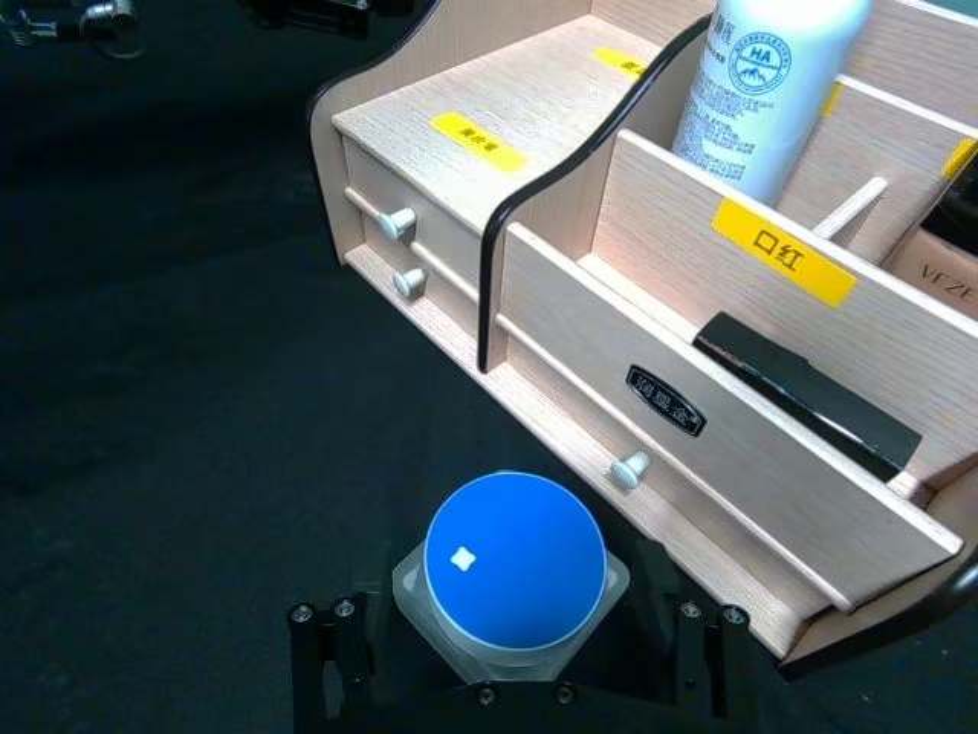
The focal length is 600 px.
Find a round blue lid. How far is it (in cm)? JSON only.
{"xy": [512, 565], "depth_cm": 17.8}
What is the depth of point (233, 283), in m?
0.314
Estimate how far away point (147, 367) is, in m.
0.280
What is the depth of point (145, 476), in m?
0.248
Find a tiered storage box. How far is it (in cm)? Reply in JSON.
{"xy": [505, 260], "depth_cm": 22.2}
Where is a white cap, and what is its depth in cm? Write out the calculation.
Pixel: (772, 78)
Edges: (705, 47), (824, 105)
Span in the image = sqrt((824 - 705)^2 + (105 - 47)^2) = 132 px
True span ≈ 4.4 cm
Distance from the camera = focal length * true span / span in the image = 600 * 4.4 / 132 = 20.0 cm
